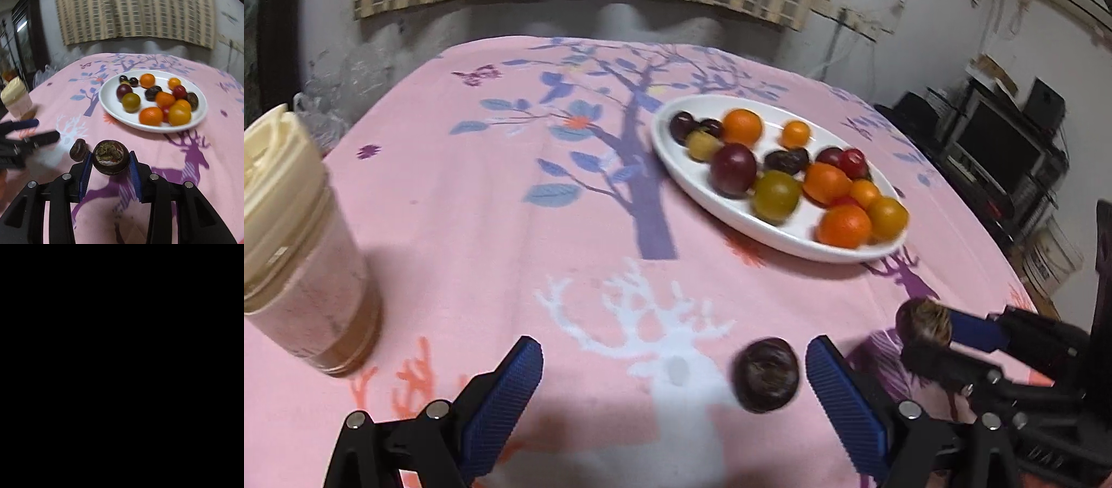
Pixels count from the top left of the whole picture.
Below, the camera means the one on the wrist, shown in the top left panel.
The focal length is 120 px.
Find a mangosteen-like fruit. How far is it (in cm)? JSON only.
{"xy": [110, 159], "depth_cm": 10.6}
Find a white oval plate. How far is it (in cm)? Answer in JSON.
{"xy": [201, 112], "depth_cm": 18.8}
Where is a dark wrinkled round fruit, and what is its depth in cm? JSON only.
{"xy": [78, 150], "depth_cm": 17.8}
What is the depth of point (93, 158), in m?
0.111
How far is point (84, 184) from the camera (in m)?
0.080
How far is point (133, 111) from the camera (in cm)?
24.5
